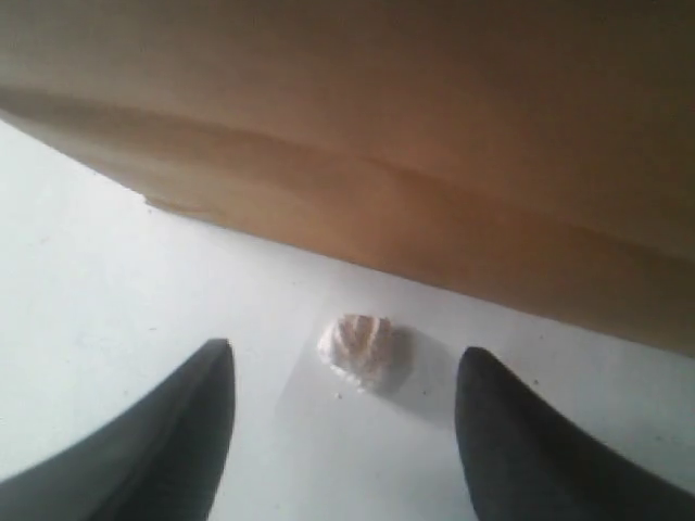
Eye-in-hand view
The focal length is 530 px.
Which is further into the scene, the spot at pixel column 204, row 384 or the spot at pixel column 599, row 353?

the spot at pixel column 599, row 353

Quick one: depth of the spot at pixel column 438, row 408 in millimetres?

approx. 136 millimeters

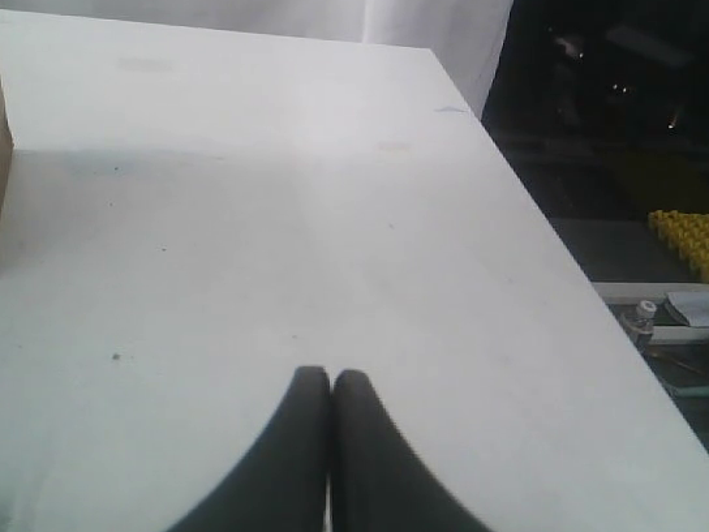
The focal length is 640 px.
Which is further into the scene, the spot at pixel column 136, row 16 or the spot at pixel column 34, row 303?

the spot at pixel column 136, row 16

Quick one: depth of the spot at pixel column 213, row 13 in millimetres?

approx. 749 millimeters

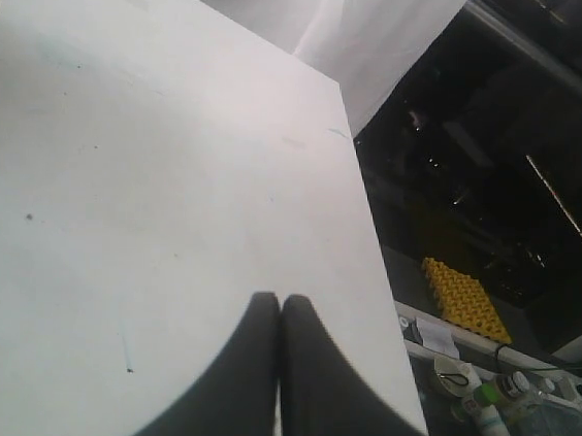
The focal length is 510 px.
Which is further into the scene, the spot at pixel column 579, row 421 or the spot at pixel column 164, row 330?

the spot at pixel column 579, row 421

Quick one: depth of the spot at pixel column 70, row 249 in millimetres?

approx. 297 millimeters

